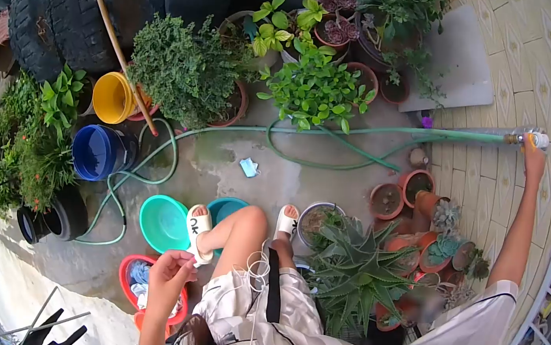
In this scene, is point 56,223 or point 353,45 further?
point 56,223

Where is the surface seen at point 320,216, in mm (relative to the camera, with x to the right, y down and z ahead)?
(211, 200, 1096)

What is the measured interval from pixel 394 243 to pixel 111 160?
142.4 cm

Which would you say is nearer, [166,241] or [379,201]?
[379,201]

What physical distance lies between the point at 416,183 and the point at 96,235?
2.282m

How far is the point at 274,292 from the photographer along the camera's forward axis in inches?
20.64

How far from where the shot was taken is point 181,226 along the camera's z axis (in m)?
1.368

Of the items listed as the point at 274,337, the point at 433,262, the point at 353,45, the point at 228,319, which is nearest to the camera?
the point at 274,337

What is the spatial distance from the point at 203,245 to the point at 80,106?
42.31 inches

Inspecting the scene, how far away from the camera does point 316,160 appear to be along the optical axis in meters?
1.251

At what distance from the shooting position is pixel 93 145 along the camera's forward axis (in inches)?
72.56

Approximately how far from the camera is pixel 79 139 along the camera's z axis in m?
1.070

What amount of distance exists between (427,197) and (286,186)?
2.332 feet

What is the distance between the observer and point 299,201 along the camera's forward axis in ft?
4.145

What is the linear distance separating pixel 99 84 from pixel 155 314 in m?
1.175

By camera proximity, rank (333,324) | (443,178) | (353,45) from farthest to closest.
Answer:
(353,45) → (443,178) → (333,324)

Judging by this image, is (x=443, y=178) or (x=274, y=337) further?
(x=443, y=178)

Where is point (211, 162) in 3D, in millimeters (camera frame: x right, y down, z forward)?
(-361, -55, 1342)

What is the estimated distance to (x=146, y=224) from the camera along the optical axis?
1.367 meters

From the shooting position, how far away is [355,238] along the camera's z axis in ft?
2.482

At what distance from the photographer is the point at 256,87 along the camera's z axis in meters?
1.193

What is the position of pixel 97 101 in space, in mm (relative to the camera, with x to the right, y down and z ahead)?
(-908, -379, 968)

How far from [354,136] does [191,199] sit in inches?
38.71
